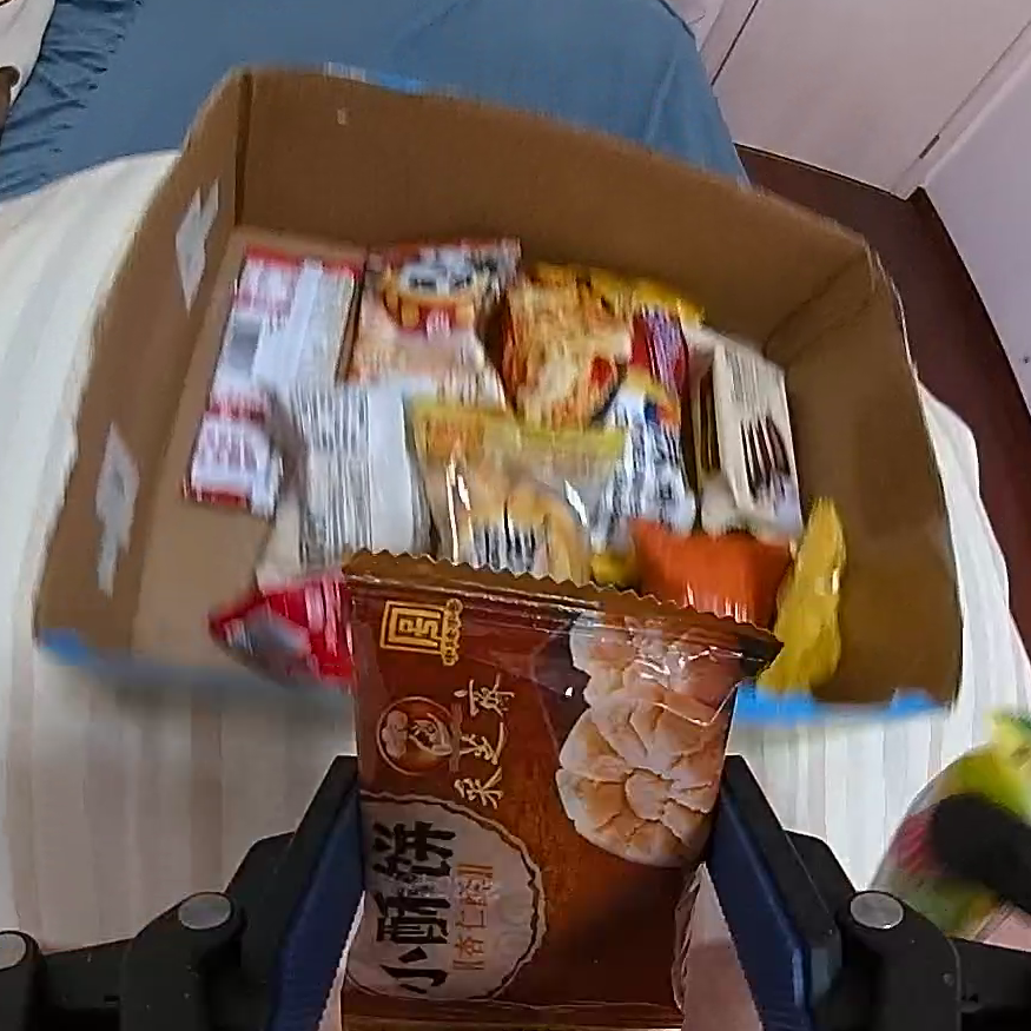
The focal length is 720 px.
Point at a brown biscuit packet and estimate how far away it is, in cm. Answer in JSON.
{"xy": [530, 818], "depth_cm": 10.5}
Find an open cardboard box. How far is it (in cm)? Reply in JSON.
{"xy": [884, 347], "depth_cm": 32.6}
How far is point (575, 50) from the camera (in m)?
1.015
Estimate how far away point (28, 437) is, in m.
0.263
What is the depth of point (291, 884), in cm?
8.6
